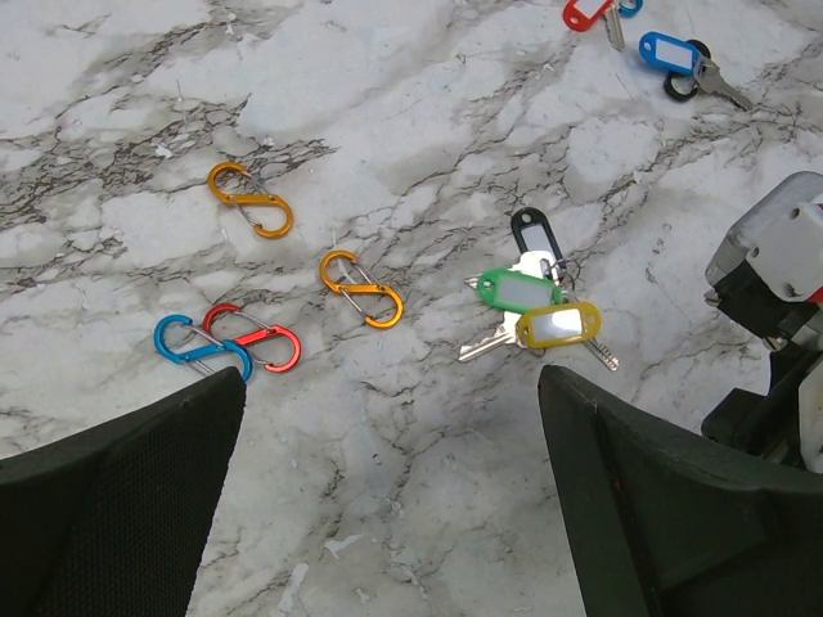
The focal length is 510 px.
am i left of the green tag at 507,289 Yes.
How far off are the gripper fingertips from the blue-tagged key at 664,52? 0.309 metres.
Which way, and how far, should the hand shift sideways to be centered on the red tag at 579,19? Best guess: 0.119 metres right.
